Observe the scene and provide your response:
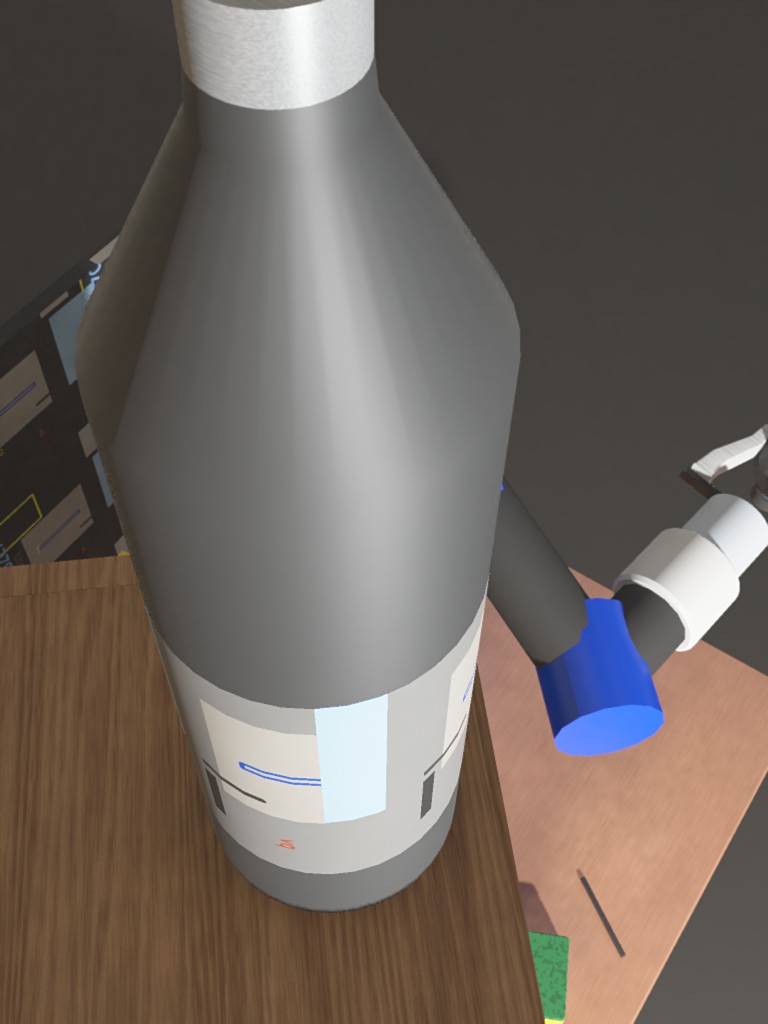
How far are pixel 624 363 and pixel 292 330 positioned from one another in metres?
2.41

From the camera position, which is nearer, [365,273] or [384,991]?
[365,273]

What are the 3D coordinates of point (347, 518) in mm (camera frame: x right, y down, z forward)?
(-7, 1, 212)

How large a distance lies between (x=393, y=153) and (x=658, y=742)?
0.98 metres

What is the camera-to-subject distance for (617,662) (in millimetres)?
813

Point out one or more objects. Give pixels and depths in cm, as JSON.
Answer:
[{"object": "bottle", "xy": [305, 448], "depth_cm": 20.4}]

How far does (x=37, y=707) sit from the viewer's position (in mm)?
442

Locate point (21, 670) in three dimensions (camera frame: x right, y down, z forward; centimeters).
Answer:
(-13.8, 6.0, 45.1)

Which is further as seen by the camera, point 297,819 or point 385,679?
point 297,819

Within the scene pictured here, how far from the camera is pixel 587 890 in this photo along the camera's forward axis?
101.6cm

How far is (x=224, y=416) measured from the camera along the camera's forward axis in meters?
0.20

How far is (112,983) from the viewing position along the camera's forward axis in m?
0.39

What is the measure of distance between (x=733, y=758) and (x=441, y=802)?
79.7 cm

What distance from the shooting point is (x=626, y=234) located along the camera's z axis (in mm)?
2760

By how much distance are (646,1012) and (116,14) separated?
9.304 feet

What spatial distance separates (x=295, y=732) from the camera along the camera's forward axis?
283mm

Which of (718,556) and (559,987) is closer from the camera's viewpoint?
(718,556)

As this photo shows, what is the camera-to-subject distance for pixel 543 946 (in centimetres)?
96.4
